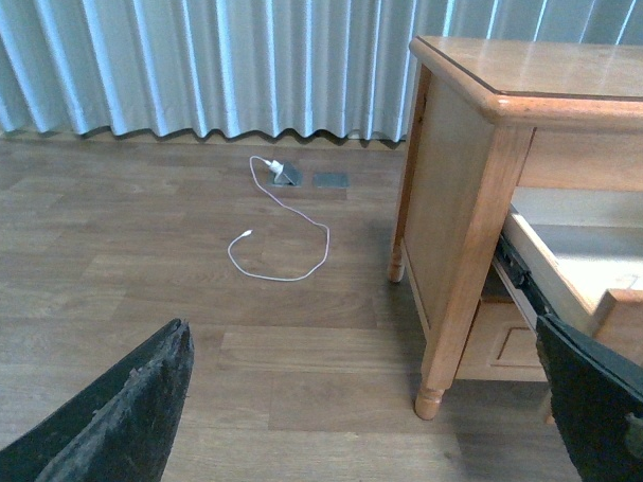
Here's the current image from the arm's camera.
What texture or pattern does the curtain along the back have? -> The curtain hangs in repeated vertical folds.
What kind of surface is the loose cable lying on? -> It is lying on a floor with a wood-plank look.
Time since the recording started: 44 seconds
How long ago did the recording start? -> The recording started 44 seconds ago.
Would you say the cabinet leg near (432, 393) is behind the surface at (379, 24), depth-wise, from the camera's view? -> No
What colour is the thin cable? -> White
